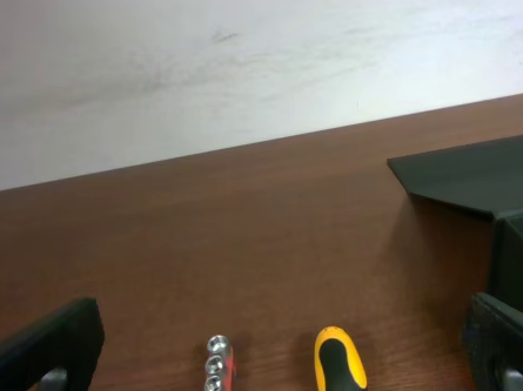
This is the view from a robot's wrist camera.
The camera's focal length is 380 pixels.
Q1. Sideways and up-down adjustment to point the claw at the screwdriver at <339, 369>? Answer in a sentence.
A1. Depth aside, aligning with the screwdriver at <339, 369> needs a move of 3.4 centimeters right and 13.2 centimeters down.

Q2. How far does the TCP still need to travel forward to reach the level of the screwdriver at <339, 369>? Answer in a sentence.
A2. The forward offset of the screwdriver at <339, 369> from the gripper's fingertips along the approach axis is 8.6 centimeters.

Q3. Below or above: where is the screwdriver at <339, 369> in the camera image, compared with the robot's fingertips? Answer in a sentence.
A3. The screwdriver at <339, 369> appears below the robot's fingertips in the camera image.

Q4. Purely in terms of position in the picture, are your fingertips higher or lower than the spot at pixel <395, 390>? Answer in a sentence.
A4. The fingertips are higher in the picture.

